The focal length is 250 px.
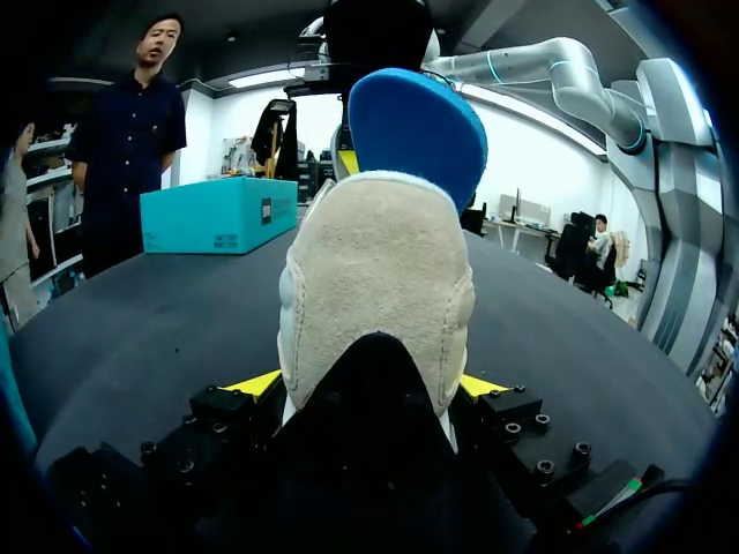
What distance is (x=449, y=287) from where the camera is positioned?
73 millimetres

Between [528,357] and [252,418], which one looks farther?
[528,357]

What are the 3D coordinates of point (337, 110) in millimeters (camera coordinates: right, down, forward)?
(-386, -2242, 2572)

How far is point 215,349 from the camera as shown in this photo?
0.16m

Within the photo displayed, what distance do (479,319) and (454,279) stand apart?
7.55 inches

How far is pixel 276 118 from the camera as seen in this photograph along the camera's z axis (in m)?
1.93

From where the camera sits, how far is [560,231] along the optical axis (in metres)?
3.10

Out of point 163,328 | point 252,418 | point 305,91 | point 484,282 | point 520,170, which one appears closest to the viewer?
point 252,418

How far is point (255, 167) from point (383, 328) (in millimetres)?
3362

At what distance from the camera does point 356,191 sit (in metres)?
0.07

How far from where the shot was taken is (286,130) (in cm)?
195.5

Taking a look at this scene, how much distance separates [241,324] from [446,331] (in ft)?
0.61

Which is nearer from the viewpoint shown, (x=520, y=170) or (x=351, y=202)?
(x=351, y=202)

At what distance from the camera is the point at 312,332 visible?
0.240 ft

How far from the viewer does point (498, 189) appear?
2.90 metres

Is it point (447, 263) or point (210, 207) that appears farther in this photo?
point (210, 207)

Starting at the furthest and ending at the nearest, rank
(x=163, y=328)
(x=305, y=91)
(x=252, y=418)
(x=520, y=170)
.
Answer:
(x=520, y=170), (x=163, y=328), (x=305, y=91), (x=252, y=418)

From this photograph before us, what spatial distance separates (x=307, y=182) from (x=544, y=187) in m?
3.46

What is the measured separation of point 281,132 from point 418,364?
2.70m

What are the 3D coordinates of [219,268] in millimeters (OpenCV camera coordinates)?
(-228, -23, 328)

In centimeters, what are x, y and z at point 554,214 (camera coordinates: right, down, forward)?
(305.0, -112.6, 299.8)

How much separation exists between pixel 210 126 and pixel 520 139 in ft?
15.18

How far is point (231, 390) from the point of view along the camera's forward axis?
73 millimetres
